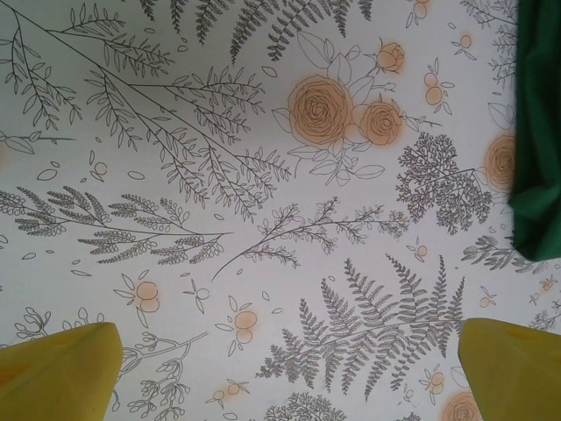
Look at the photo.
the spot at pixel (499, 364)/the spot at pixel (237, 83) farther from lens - the spot at pixel (237, 83)
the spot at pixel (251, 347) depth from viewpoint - 203 millimetres
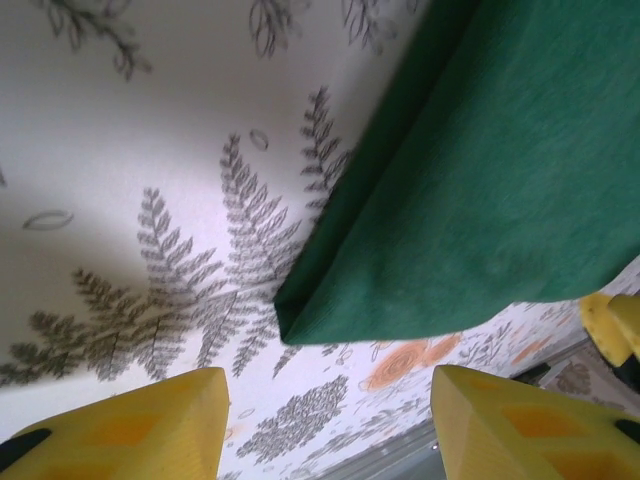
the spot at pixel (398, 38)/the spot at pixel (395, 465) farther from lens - the spot at pixel (395, 465)
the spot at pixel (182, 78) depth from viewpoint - 61 millimetres
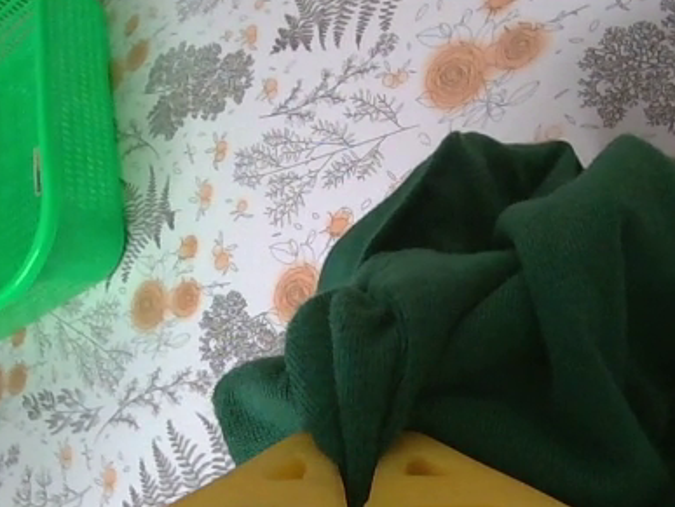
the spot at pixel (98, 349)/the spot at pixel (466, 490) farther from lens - the spot at pixel (98, 349)
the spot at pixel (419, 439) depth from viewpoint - 90 millimetres
